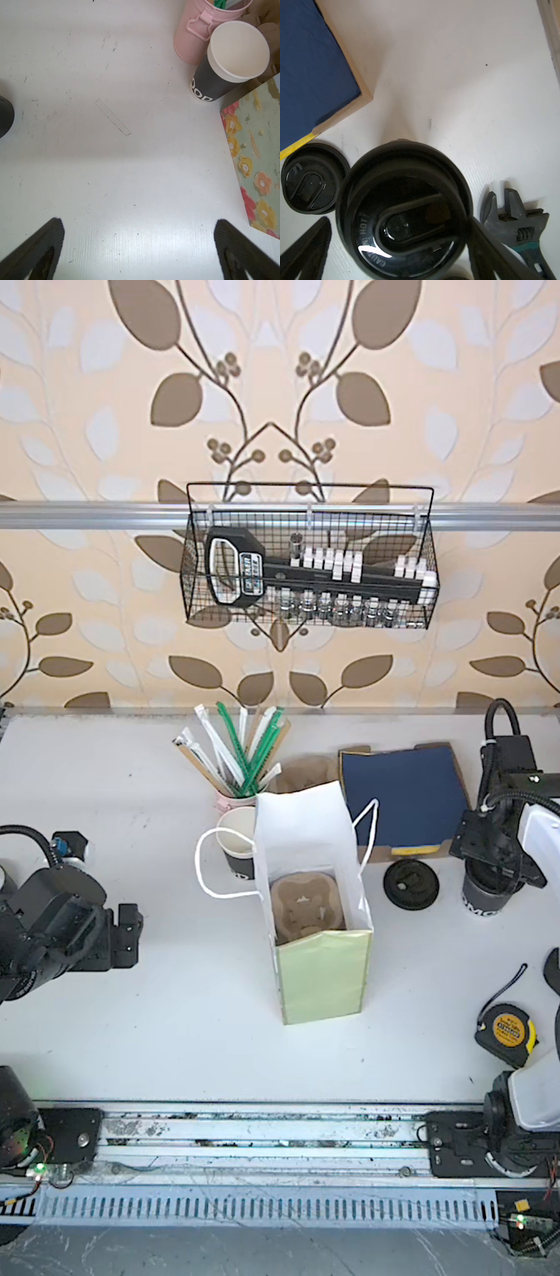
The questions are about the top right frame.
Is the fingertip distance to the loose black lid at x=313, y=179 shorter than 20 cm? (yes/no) Yes.
